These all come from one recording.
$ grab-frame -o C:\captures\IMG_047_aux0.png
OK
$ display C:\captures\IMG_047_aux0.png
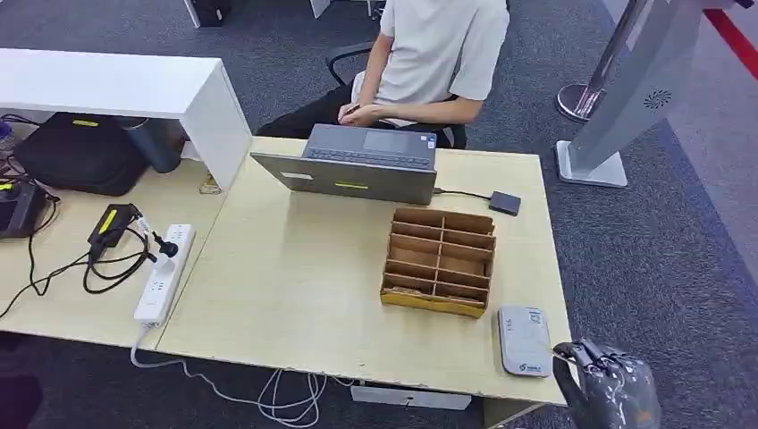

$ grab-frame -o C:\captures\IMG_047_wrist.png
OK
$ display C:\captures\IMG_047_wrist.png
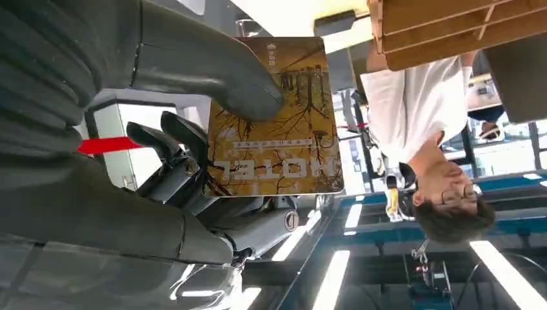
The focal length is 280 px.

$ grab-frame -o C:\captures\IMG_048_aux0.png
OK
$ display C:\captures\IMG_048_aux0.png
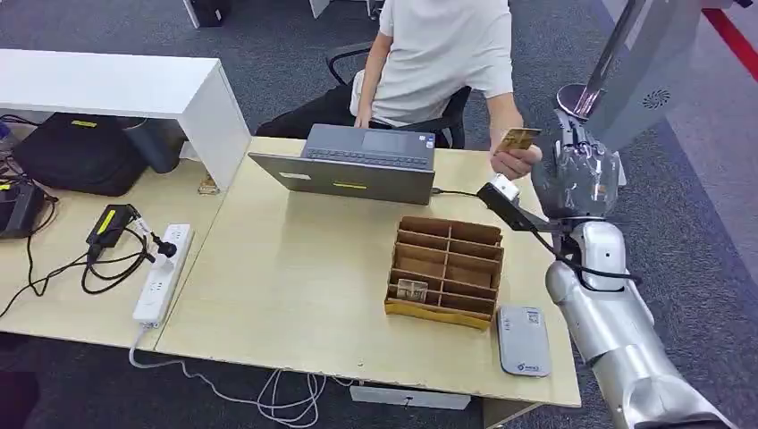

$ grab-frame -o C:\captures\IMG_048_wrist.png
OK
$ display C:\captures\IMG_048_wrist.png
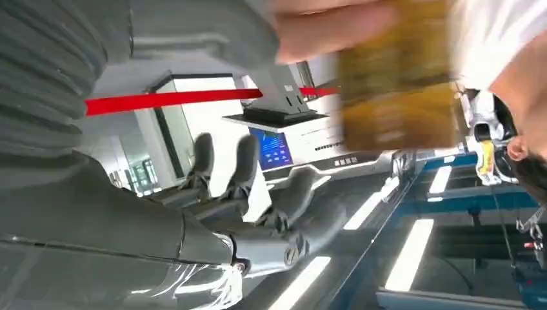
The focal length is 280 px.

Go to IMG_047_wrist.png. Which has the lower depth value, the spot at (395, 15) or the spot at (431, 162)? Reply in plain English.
That's the spot at (395, 15).
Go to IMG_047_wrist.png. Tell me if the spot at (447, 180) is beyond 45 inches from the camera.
No
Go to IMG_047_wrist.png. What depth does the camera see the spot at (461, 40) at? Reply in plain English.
The spot at (461, 40) sits about 12.3 inches away.
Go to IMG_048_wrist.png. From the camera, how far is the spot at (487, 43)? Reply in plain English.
Looks like 20.6 inches.
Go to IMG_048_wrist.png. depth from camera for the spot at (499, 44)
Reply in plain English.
Approximately 20.7 inches.
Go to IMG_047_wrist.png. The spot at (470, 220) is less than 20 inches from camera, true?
No
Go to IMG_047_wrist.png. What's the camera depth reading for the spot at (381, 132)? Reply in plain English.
The depth is 35.5 inches.
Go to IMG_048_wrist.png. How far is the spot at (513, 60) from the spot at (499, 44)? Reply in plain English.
Close to 2.5 inches.
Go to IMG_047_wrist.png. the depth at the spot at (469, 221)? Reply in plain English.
34.4 inches.
